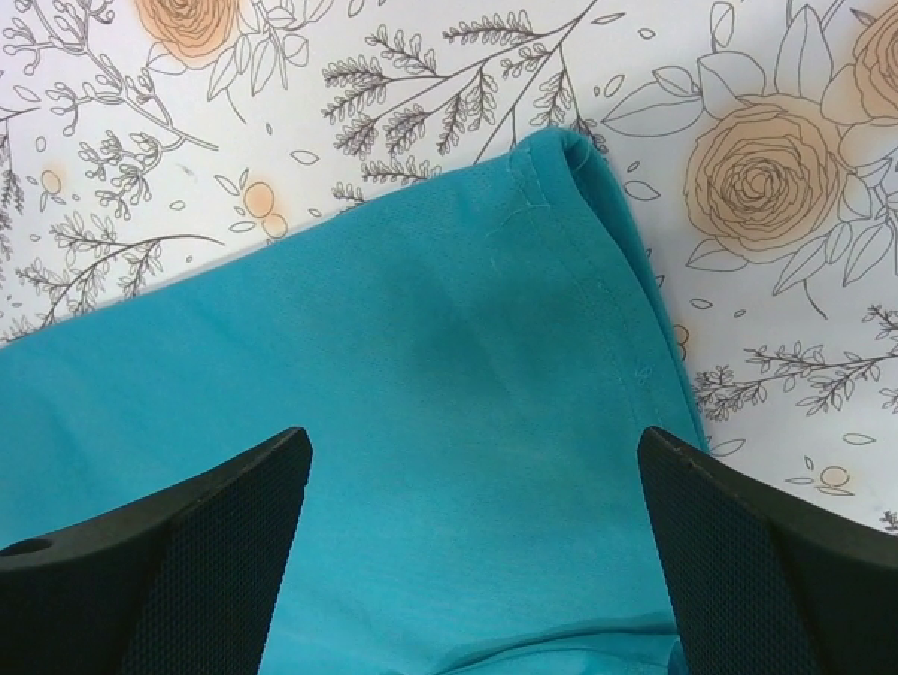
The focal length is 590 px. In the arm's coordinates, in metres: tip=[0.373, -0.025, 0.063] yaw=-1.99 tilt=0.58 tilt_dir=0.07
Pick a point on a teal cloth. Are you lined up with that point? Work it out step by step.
Teal cloth: pixel (463, 336)
Where the gripper would land: (519, 371)
Offset right in the image ≈ -0.019 m
Offset up in the image ≈ 0.010 m
Image right, in the arm's axes = (cos(yaw), sin(yaw)) = (cos(-1.99), sin(-1.99)) = (-0.407, -0.913)
Image up, in the arm's axes = (-sin(yaw), cos(yaw)) = (0.913, -0.407)
Move = offset right × image right + offset up × image up = -0.019 × (-0.407, -0.913) + 0.010 × (0.913, -0.407) = (0.017, 0.013) m
Target = tip + move = (0.373, -0.025) + (0.017, 0.013) = (0.390, -0.012) m
Length of the move = √(0.017² + 0.013²) = 0.021 m
Lined up (within 0.02 m)? 0.021 ≥ 0.02, so no
